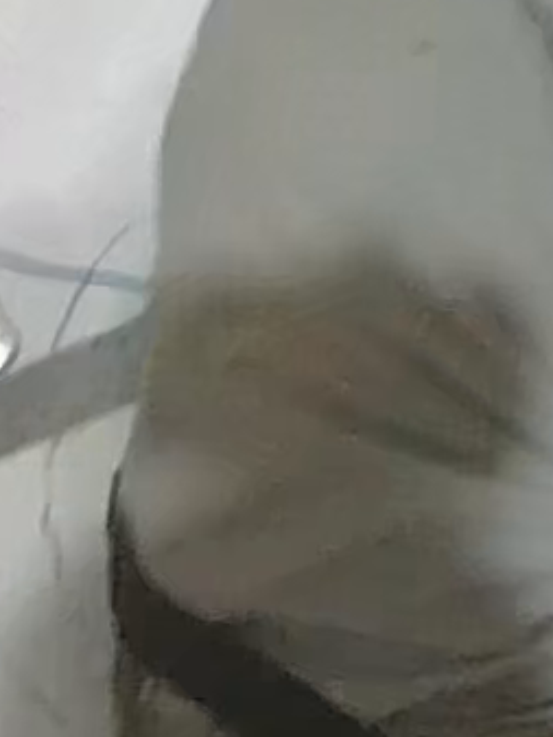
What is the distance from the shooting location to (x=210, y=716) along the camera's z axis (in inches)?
17.84

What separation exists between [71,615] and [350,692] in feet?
0.807

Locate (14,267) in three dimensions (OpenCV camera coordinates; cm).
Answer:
(-12.6, -4.8, 62.2)

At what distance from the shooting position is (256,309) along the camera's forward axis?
410 millimetres

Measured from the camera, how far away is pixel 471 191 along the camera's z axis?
42.1 centimetres

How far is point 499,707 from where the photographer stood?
1.430 feet

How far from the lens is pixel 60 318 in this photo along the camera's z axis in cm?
62.8

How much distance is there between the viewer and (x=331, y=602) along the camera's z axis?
1.413 ft

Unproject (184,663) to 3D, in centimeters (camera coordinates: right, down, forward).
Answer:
(-3.3, 10.6, 46.2)

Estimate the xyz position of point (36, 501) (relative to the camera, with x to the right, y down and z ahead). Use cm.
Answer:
(-11.9, 6.6, 63.9)

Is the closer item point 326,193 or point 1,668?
point 326,193

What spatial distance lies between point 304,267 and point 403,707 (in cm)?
15.3

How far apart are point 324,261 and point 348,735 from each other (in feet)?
0.528

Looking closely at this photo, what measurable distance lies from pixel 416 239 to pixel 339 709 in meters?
0.160

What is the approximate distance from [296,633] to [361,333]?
0.104 m

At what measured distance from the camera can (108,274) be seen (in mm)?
630

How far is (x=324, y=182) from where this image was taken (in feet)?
1.319

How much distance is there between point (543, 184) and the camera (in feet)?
1.436

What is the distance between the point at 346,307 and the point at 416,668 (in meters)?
0.126
